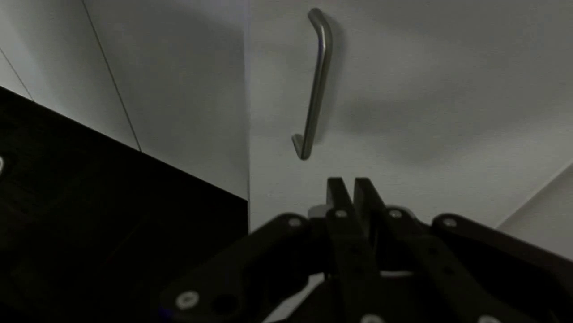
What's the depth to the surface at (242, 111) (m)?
Estimated at 0.652 metres.
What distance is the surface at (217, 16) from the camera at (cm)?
52.4 centimetres.
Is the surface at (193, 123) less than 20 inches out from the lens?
no
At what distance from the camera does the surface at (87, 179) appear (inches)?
39.9 inches from the camera.
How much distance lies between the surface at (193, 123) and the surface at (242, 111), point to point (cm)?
Looks like 16.4 centimetres.
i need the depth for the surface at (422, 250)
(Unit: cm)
I'd say 9.7 centimetres.
